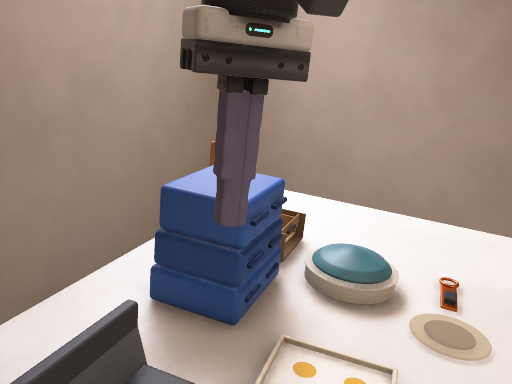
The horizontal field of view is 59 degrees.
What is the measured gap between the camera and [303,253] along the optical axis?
0.86m

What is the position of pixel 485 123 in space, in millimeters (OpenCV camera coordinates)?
(1005, -300, 1973)

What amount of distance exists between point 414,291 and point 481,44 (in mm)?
1556

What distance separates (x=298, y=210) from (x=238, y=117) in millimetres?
801

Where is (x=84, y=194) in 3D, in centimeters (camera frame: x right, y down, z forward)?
(-59.6, 0.9, 156.7)

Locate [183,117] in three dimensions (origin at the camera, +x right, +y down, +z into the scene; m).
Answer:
(-0.334, -0.344, 2.079)

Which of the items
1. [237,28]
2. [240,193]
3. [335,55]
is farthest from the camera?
[335,55]

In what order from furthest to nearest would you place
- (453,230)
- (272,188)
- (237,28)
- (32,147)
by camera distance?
(32,147) > (453,230) > (272,188) > (237,28)

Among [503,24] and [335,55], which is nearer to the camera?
[503,24]

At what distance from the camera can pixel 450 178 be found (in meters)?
2.08

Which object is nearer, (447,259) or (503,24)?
(447,259)

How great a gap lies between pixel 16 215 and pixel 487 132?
6.130 feet

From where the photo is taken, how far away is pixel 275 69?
29.9cm

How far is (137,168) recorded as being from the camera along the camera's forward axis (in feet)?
5.99

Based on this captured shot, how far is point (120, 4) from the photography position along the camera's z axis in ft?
5.06

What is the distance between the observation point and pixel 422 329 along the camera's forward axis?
64.5 centimetres

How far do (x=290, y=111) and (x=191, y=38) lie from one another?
2.04 metres

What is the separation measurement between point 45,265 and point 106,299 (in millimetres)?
954

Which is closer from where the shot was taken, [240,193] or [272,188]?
[240,193]

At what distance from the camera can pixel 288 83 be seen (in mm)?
2261

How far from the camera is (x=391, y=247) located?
3.059ft

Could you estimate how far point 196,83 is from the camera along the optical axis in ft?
6.98

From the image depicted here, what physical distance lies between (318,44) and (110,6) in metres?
1.03
